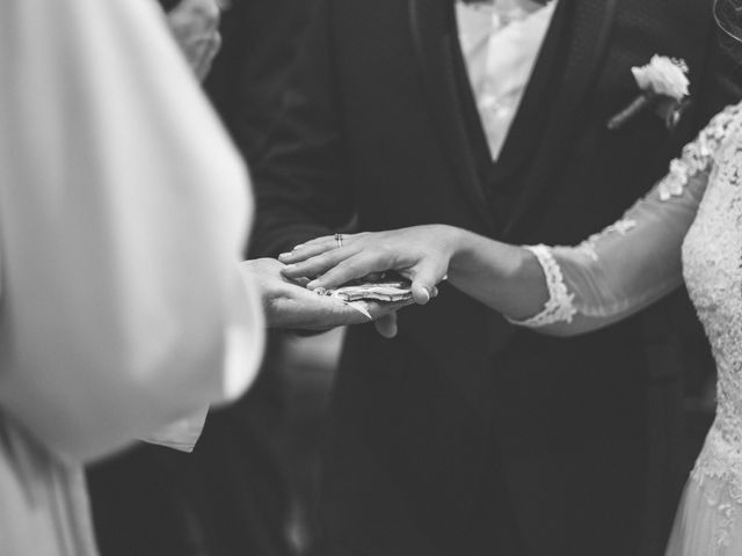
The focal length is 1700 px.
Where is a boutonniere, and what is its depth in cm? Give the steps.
Position in the image: (657, 92)
Opposite edges: (609, 129), (685, 64)
Apparent size = √((685 − 609)² + (129 − 64)²) = 100 px
Real size ≈ 10.3 cm
Distance = focal length × real size ÷ apparent size = 1700 × 10.3 ÷ 100 = 175.1 cm
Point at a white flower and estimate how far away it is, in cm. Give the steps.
Position in the image: (663, 77)
Opposite edges: (631, 70), (689, 83)
Apparent size = √((689 − 631)² + (83 − 70)²) = 59 px
Real size ≈ 6.1 cm
Distance = focal length × real size ÷ apparent size = 1700 × 6.1 ÷ 59 = 175.8 cm
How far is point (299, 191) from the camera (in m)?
1.934
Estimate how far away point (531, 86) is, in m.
1.810
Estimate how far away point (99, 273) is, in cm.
110.5
